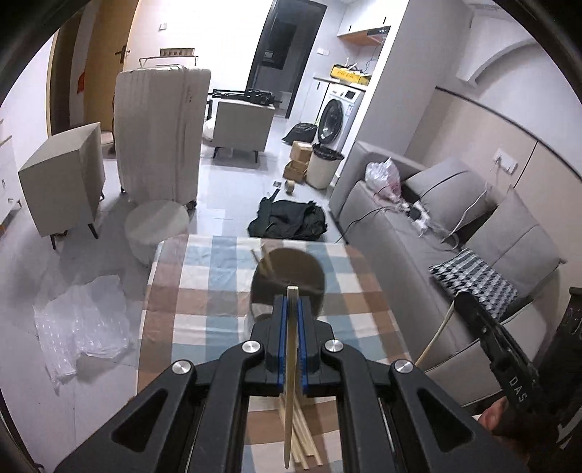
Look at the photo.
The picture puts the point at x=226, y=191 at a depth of 134 cm.
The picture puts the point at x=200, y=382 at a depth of 6 cm.
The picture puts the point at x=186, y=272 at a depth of 46 cm.
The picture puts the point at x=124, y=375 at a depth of 48 cm.
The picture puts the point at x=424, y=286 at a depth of 68 cm.
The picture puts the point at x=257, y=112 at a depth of 140 cm.
